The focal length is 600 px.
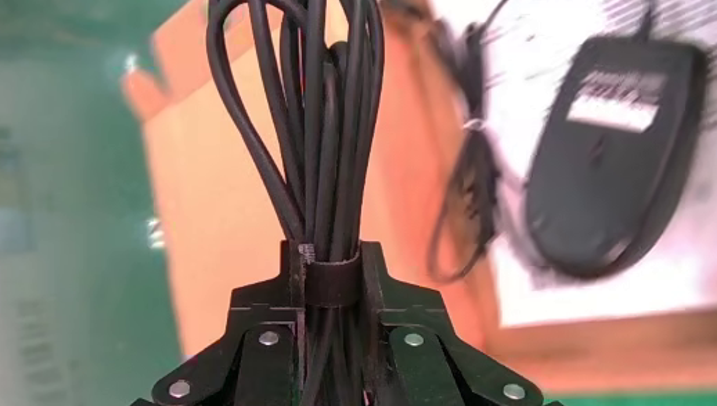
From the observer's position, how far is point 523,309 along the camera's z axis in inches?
12.57

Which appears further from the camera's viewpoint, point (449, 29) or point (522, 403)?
point (449, 29)

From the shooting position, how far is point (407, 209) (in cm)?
32.9

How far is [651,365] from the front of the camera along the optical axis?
0.28 m

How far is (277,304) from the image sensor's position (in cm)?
13.8

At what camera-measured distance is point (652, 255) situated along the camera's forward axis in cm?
27.5

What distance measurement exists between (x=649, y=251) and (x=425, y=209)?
10.9 cm

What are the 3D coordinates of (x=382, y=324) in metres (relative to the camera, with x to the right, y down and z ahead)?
(0.005, 0.026, 0.130)

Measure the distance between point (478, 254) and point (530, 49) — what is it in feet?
0.35

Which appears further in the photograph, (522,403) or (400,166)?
(400,166)

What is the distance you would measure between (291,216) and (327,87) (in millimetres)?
33

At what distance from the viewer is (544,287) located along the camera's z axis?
31.0cm

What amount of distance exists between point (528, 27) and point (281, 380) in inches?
9.77

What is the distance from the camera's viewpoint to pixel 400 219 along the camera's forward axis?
32.7cm

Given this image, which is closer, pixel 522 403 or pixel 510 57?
pixel 522 403

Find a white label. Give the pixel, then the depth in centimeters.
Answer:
(615, 96), 26.9 centimeters

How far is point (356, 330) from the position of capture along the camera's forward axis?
156mm

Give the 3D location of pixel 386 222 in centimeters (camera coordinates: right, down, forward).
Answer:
(1.4, 1.1, 32.4)
